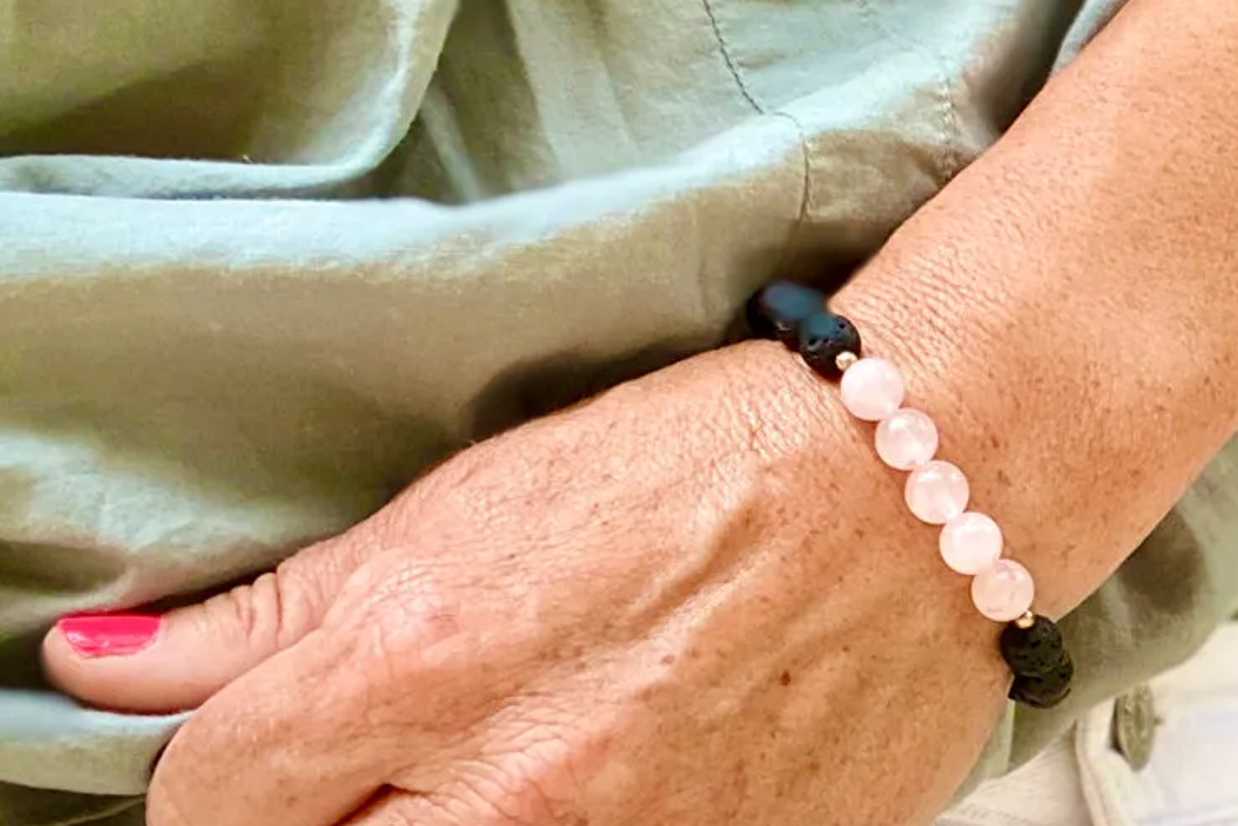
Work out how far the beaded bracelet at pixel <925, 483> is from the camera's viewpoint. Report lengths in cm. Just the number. 39.3
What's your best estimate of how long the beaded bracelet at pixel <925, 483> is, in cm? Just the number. 6.3
